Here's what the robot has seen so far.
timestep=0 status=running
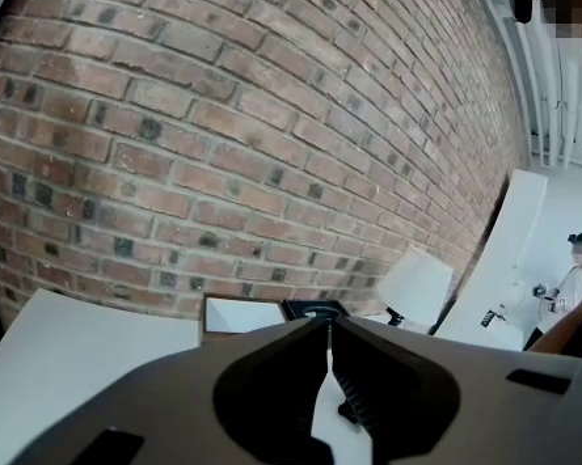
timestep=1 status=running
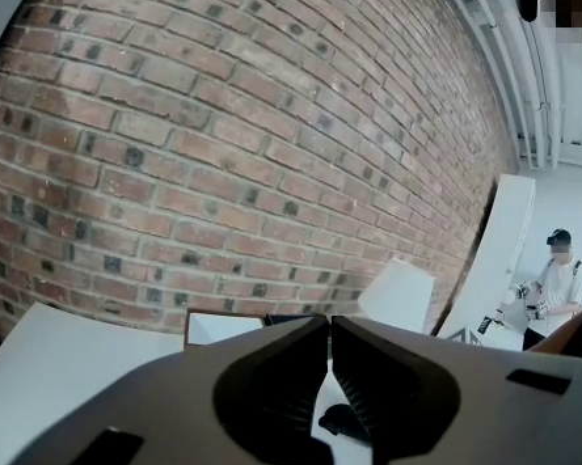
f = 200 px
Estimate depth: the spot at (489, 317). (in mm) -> approx. 894 mm
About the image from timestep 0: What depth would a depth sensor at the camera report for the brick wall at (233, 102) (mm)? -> approx. 334 mm
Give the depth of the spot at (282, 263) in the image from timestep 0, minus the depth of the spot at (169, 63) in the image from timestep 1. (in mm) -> 221 mm
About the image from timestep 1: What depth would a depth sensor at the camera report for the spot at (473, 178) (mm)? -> approx. 866 mm
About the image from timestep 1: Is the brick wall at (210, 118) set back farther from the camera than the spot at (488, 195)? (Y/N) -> N
